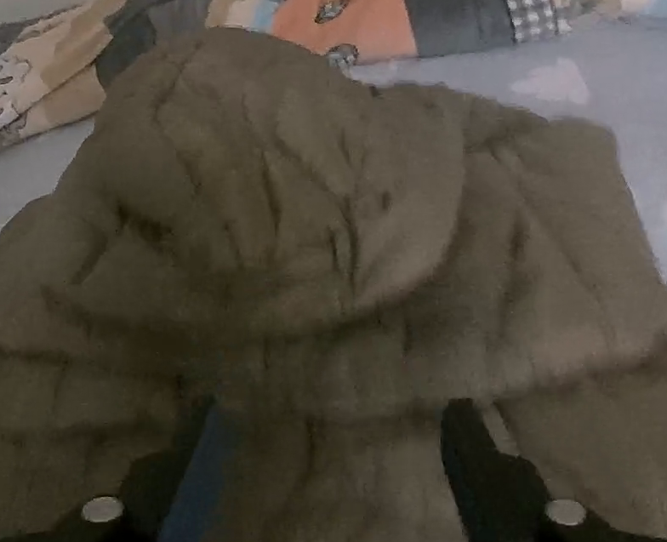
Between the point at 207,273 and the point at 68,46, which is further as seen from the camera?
the point at 68,46

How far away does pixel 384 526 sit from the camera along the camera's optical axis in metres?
0.197

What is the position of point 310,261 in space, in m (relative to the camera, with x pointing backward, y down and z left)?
(-0.247, -0.004, 0.011)

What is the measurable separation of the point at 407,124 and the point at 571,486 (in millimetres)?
206

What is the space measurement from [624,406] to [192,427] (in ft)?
0.633

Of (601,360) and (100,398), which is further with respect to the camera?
(100,398)

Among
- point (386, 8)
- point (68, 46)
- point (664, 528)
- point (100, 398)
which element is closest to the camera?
point (664, 528)

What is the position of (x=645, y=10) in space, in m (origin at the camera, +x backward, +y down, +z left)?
(-0.518, -0.331, -0.397)

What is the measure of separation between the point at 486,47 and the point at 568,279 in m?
0.425

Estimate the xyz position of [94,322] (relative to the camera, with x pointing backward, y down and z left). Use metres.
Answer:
(-0.262, 0.028, 0.130)

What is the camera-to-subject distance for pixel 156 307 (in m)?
0.248

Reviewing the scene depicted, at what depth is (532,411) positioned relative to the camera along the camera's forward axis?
22.1 cm

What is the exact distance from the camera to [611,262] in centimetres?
25.1

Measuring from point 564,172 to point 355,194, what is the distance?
0.457 ft

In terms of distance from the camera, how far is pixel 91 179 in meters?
0.327

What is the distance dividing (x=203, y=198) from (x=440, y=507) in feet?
0.597

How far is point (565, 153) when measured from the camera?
309 millimetres

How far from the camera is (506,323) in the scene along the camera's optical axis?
0.775ft

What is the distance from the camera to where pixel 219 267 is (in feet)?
0.820

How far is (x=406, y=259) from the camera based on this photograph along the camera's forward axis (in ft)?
0.780

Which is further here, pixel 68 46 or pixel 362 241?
pixel 68 46

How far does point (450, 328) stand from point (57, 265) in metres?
0.227

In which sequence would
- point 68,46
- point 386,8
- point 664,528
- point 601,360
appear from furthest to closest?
point 68,46 > point 386,8 > point 601,360 > point 664,528
